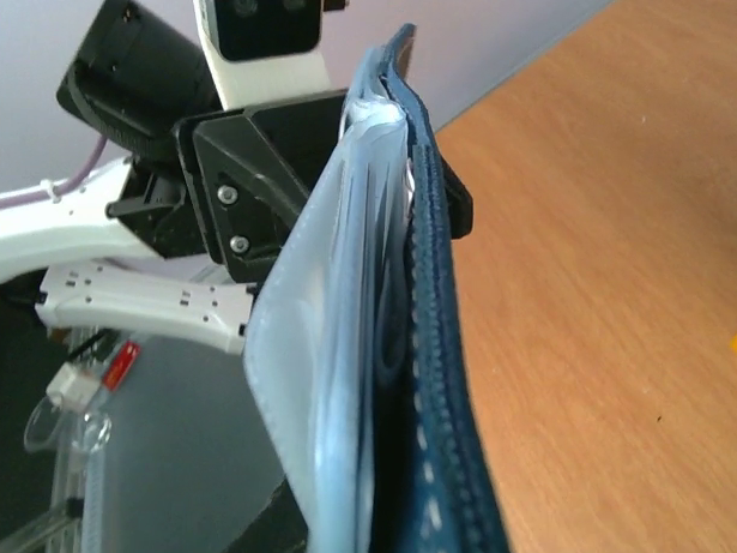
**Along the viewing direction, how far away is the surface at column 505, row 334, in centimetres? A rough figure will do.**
50 cm.

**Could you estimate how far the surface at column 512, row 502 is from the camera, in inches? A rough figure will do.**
17 in.

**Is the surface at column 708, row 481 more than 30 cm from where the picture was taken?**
Yes.

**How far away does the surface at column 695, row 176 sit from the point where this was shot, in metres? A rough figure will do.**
0.48 m.

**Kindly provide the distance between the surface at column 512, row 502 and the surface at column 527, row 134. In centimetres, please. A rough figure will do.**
44 cm.

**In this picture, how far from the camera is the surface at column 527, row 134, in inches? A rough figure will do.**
24 in.

